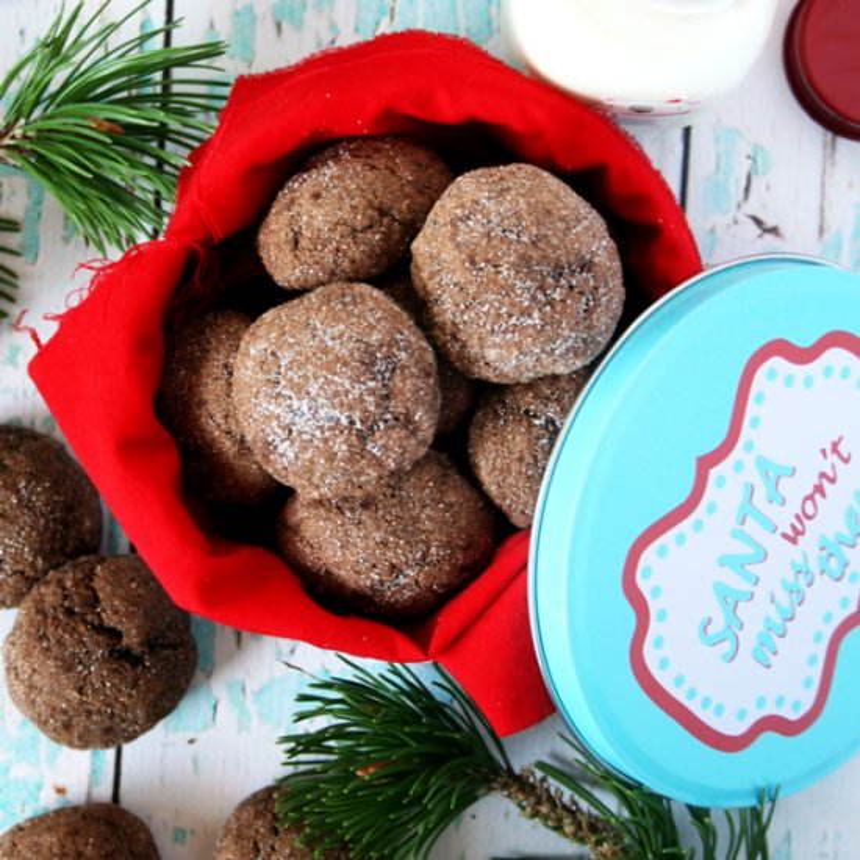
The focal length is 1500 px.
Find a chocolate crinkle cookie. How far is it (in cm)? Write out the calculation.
Position in the image: (516, 275)
Edges: (465, 174), (568, 372)
Apparent span = sqrt((568 - 465)**2 + (372 - 174)**2) = 223 px
Physical span ~ 6.3 cm
Depth = focal length * physical span / apparent span = 1500 * 6.3 / 223 = 42.4 cm
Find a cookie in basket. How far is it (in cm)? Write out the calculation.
Position in the image: (391, 543)
Edges: (288, 562), (493, 523)
Apparent span = sqrt((493 - 288)**2 + (562 - 523)**2) = 209 px
Physical span ~ 6.3 cm
Depth = focal length * physical span / apparent span = 1500 * 6.3 / 209 = 45.2 cm
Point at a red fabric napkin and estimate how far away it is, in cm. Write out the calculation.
Position in the image: (236, 200)
Edges: (208, 613), (462, 41)
Apparent span = sqrt((462 - 208)**2 + (613 - 41)**2) = 626 px
Physical span ~ 18.8 cm
Depth = focal length * physical span / apparent span = 1500 * 18.8 / 626 = 45.0 cm
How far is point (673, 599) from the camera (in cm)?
42.6
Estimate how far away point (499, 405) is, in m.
0.451
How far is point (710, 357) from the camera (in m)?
0.419
